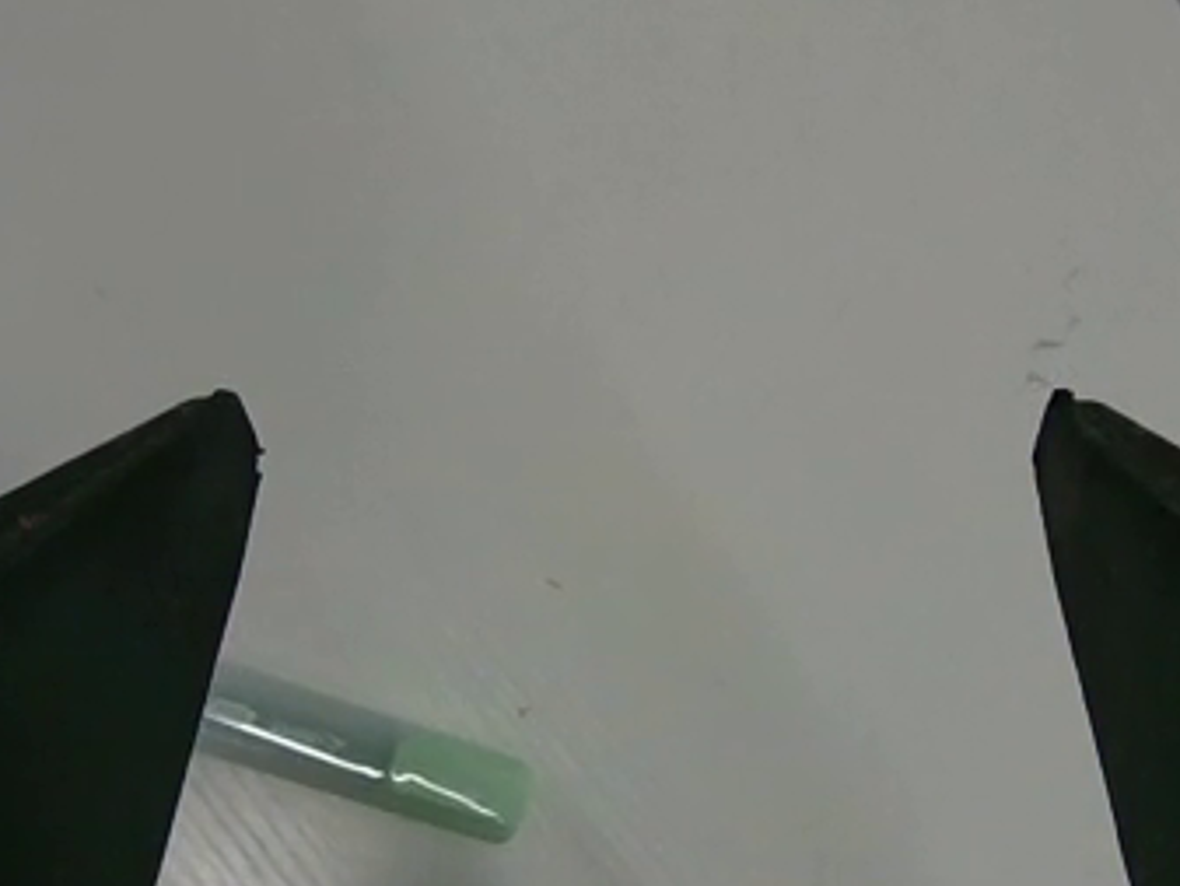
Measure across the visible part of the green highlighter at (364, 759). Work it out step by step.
Actual size ≈ 2.3 cm
Opposite edges: (352, 797), (379, 714)
Apparent size = √((379 - 352)² + (797 - 714)²) = 87 px
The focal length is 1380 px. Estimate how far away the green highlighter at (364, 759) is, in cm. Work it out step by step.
Distance from the camera = focal length · actual size / apparent size = 1380 · 2.3 / 87 = 36.5 cm
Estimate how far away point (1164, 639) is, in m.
0.113
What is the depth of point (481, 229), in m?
0.449
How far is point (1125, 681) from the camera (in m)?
0.124
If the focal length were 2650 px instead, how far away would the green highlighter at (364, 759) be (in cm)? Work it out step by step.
Distance from the camera = focal length · actual size / apparent size = 2650 · 2.3 / 87 = 70.1 cm
